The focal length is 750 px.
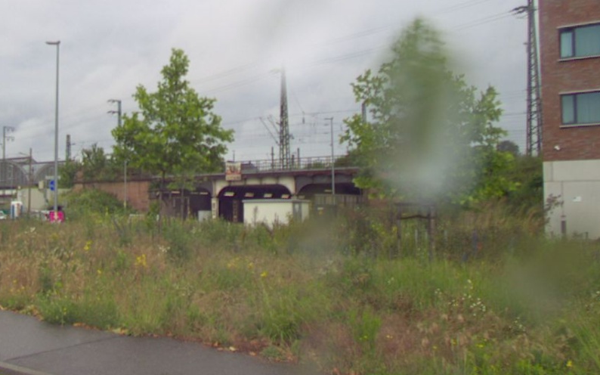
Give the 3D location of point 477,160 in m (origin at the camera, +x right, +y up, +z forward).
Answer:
(3.38, 0.52, 16.16)

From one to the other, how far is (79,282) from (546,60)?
32.8 metres

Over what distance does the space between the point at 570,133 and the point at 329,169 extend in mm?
25955

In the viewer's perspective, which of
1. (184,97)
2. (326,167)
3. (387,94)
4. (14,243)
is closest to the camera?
(14,243)

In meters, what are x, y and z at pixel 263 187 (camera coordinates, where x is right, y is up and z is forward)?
(-3.24, 0.04, 64.42)

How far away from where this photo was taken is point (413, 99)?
666 inches

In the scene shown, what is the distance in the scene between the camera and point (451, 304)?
937 cm

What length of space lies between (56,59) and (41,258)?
21288mm

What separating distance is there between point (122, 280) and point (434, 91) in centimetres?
992

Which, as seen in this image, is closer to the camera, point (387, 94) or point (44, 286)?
point (44, 286)

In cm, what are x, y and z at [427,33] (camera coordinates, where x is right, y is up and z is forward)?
(266, 327, 1751)

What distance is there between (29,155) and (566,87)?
51.0 metres

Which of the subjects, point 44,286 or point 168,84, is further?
point 168,84

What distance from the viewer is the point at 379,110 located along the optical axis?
17.7 meters

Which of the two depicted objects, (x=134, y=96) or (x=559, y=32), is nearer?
(x=134, y=96)

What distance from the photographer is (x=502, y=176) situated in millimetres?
16178

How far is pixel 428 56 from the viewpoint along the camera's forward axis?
17457 mm

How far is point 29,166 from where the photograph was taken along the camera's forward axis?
235 feet

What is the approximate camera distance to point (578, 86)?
125ft

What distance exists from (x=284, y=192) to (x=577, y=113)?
4123 cm

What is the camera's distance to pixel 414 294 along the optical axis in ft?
34.2

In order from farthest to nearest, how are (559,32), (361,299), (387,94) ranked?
(559,32)
(387,94)
(361,299)

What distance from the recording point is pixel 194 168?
2315 centimetres
